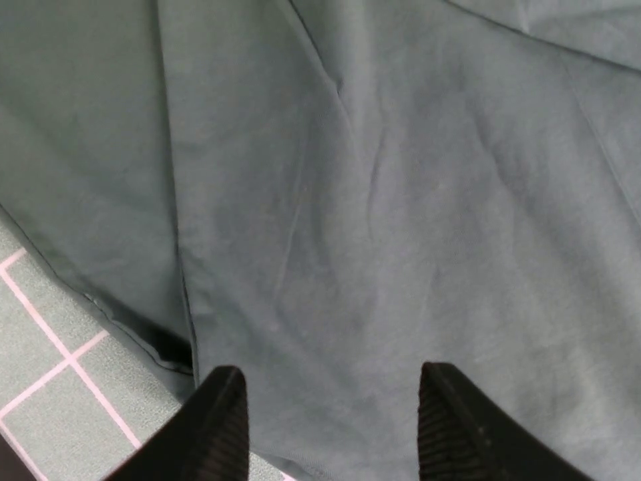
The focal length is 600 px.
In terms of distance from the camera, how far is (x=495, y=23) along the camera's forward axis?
0.868 ft

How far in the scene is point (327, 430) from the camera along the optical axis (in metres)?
0.254

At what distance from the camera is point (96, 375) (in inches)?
9.91

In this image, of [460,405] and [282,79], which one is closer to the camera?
[460,405]

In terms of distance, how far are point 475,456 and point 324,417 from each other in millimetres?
177

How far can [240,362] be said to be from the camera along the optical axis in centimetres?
25.2

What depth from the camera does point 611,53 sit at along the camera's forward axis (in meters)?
0.263

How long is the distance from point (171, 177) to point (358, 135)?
8.1 cm

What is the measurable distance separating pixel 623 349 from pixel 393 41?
165mm

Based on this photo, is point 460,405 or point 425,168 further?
point 425,168

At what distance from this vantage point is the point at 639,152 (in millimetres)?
266

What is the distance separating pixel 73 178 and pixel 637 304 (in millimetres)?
245

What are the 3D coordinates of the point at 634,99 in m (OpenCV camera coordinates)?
(0.136, -0.061, 0.267)

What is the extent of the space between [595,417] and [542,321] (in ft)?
0.152

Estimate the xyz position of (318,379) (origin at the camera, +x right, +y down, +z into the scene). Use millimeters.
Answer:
(-1, 59, 254)

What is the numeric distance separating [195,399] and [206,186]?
16.7 cm

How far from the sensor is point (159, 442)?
3.36 inches

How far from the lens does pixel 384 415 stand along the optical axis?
10.05 inches

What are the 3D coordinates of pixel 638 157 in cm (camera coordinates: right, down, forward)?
(13.8, -3.6, 26.6)

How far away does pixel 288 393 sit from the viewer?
0.831ft

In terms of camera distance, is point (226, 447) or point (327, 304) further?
point (327, 304)
